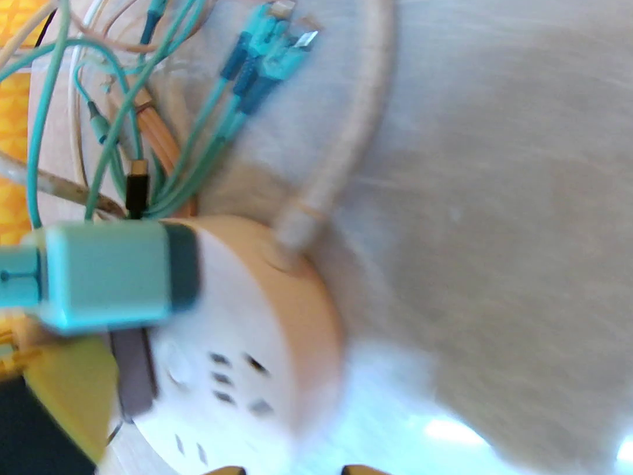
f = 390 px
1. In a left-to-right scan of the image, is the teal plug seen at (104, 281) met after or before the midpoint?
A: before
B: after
A
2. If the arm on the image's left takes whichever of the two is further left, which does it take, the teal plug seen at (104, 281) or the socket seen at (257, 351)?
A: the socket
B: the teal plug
B
